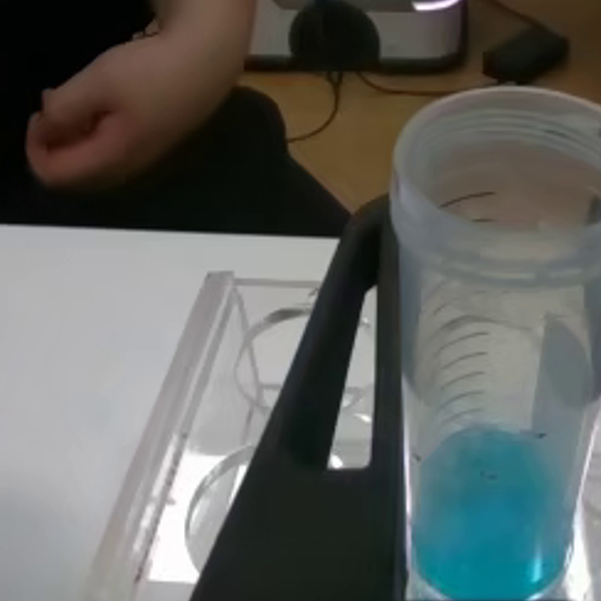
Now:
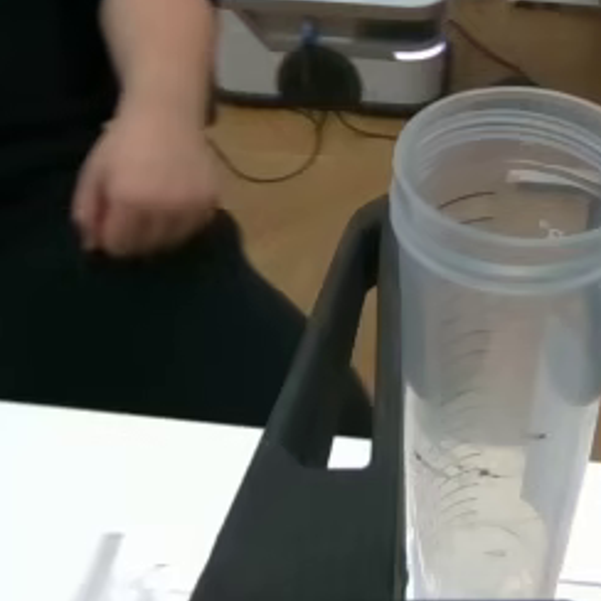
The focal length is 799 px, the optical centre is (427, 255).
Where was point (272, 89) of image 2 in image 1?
[286, 50]
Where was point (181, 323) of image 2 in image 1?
[229, 203]
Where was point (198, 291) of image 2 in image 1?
[246, 172]
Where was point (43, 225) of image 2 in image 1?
hidden
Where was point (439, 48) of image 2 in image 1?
out of view
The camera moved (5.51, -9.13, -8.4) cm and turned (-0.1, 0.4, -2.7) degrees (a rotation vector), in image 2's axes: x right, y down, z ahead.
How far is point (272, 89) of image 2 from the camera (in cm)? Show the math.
Match in image 1: (286, 50)
Lens distortion: small
Corrected for the turn = (286, 50) rotated by (0.1, -0.4, 2.7) degrees = (290, 42)
Parallax in y = 42 - 89 = -47 px
Pixels from centre = 42 - 255 = -213 px
Depth = (focal length * move down - pixels from centre * move ahead) / parallax = (799 * (-9.13) - (-213) * (-8.4)) / (-47) = (-7294.87 - 1789.2) / (-47) = -9084.07 / (-47) = 193.3 cm
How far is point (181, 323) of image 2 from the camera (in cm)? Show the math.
Match in image 1: (229, 203)
Lens distortion: small
Corrected for the turn = (229, 203) rotated by (0.1, -0.4, 2.7) degrees = (226, 192)
Parallax in y = 192 - 323 = -131 px
Pixels from centre = 192 - 255 = -63 px
Depth = (focal length * move down - pixels from centre * move ahead) / parallax = (799 * (-9.13) - (-63) * (-8.4)) / (-131) = (-7294.87 - 529.2) / (-131) = -7824.07 / (-131) = 59.7 cm
